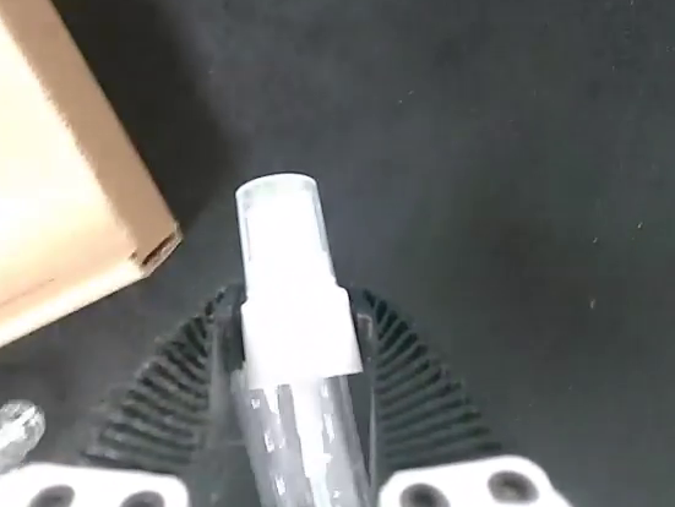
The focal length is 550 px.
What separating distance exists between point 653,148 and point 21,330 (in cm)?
23.3

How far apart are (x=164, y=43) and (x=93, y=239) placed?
0.080 m

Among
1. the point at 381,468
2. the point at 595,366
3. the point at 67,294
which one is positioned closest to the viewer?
the point at 381,468

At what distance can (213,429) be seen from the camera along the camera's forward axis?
0.304 feet

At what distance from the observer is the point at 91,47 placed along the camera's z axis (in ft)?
0.655

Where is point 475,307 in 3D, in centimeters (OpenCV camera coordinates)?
(5.7, 2.2, 23.1)

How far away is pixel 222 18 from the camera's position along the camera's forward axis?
19.8cm

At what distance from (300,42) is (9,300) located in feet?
0.505

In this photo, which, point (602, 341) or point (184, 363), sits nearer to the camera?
point (184, 363)

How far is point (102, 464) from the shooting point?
3.27 inches

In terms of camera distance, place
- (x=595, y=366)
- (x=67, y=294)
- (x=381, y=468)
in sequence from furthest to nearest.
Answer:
(x=595, y=366) > (x=67, y=294) > (x=381, y=468)

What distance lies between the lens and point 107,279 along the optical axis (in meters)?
0.170

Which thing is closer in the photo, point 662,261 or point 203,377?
point 203,377

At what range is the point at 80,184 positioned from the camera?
0.212m

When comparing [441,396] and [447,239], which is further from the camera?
[447,239]

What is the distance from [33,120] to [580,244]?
0.216 meters

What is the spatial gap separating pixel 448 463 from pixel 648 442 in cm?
20.9

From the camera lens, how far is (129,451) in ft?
0.282

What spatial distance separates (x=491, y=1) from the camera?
19.9 centimetres

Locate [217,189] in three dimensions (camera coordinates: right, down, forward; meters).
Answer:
(-0.047, -0.025, 0.214)

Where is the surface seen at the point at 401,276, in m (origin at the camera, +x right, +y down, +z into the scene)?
(0.026, 0.009, 0.227)

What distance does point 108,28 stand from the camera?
0.650 ft

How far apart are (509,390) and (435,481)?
0.176 meters
